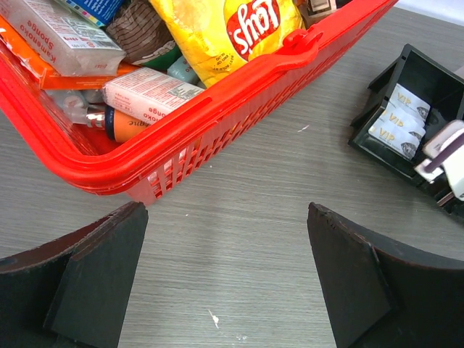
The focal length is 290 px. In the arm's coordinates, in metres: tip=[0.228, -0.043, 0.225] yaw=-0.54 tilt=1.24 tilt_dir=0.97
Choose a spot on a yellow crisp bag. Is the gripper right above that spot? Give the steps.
Yellow crisp bag: pixel (250, 25)
Going straight down, the gripper lands at: (193, 250)
Error right in the picture ≈ 0.038 m
Error up in the picture ≈ 0.221 m
Picture right, in the arm's axes = (cos(yaw), sin(yaw)) = (cos(-0.54), sin(-0.54)) = (0.858, -0.514)
Picture up, in the arm's axes = (-sin(yaw), cos(yaw)) = (0.514, 0.858)
Move = error right × picture right + error up × picture up = 0.038 × (0.858, -0.514) + 0.221 × (0.514, 0.858) = (0.146, 0.170) m
New position = tip + move = (0.228, -0.043) + (0.146, 0.170) = (0.374, 0.127) m
Distance to move = √(0.146² + 0.170²) = 0.224 m
Lined up (within 0.02 m)? 0.224 ≥ 0.02, so no
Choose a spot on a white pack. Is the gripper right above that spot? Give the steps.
White pack: pixel (58, 32)
Going straight down, the gripper lands at: (193, 250)
Error right in the picture ≈ -0.135 m
Error up in the picture ≈ 0.164 m
Picture right, in the arm's axes = (cos(yaw), sin(yaw)) = (cos(-0.54), sin(-0.54)) = (0.858, -0.514)
Picture up, in the arm's axes = (-sin(yaw), cos(yaw)) = (0.514, 0.858)
Move = error right × picture right + error up × picture up = -0.135 × (0.858, -0.514) + 0.164 × (0.514, 0.858) = (-0.032, 0.210) m
New position = tip + move = (0.228, -0.043) + (-0.032, 0.210) = (0.196, 0.167) m
Distance to move = √((-0.032)² + 0.210²) = 0.212 m
Lined up (within 0.02 m)? 0.212 ≥ 0.02, so no
